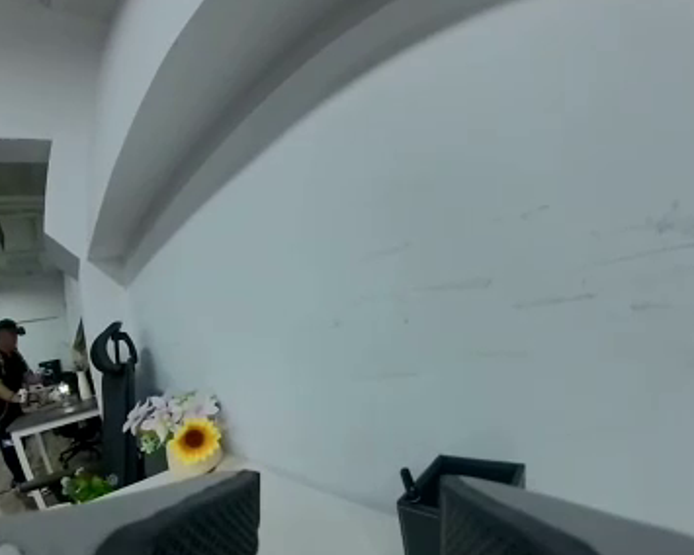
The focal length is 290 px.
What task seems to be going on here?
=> It isn't clear, but the open gripper may be about to reach for something on the white surface by the wall.
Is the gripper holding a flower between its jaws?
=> No, its jaws are empty.
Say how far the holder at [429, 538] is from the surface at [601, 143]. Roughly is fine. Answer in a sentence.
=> The straight-line distance between the holder at [429, 538] and the surface at [601, 143] is 0.35 m.
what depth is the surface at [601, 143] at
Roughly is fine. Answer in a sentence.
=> The surface at [601, 143] is at a depth of 0.20 m.
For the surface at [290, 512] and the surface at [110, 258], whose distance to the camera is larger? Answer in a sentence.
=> Comparing the surface at [290, 512] with the surface at [110, 258], the object at greater depth is the surface at [110, 258].
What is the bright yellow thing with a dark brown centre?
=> A sunflower
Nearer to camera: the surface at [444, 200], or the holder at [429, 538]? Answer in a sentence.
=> In this photo, of the surface at [444, 200] and the holder at [429, 538], the one closer to the camera is the holder at [429, 538].
